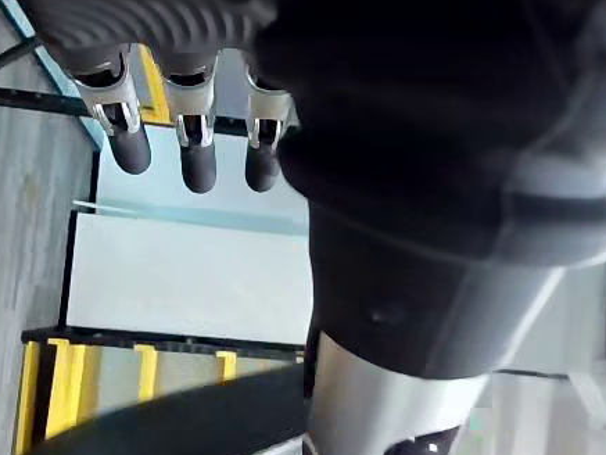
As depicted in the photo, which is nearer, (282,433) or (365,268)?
(365,268)

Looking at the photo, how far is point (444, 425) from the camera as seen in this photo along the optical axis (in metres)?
0.092

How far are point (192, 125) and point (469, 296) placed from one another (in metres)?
0.133

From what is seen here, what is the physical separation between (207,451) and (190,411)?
0.024 meters

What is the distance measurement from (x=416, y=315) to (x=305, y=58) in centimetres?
4.6

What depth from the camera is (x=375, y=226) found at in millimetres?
66

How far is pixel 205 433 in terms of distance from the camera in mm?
144

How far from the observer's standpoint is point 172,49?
8.8 centimetres

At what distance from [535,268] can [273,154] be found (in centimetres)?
11.8

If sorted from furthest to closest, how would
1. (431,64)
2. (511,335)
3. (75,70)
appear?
(75,70), (511,335), (431,64)

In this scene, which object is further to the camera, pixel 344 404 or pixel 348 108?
pixel 344 404

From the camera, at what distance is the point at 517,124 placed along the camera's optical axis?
0.058m

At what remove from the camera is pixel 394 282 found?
7.0 centimetres

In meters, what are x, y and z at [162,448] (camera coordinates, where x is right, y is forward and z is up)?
(-0.046, 0.131, -0.072)

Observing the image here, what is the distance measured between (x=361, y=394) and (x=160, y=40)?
86mm

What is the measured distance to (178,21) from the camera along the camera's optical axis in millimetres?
79

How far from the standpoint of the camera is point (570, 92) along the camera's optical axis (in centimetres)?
5.5

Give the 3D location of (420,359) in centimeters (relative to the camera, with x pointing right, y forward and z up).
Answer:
(2.1, 7.7, -2.4)

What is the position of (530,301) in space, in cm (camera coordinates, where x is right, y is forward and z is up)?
(3.8, 7.3, -1.3)

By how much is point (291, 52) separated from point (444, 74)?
2.4cm

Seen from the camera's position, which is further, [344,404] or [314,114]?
[344,404]

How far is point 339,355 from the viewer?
0.090 meters

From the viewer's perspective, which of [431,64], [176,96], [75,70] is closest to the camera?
[431,64]
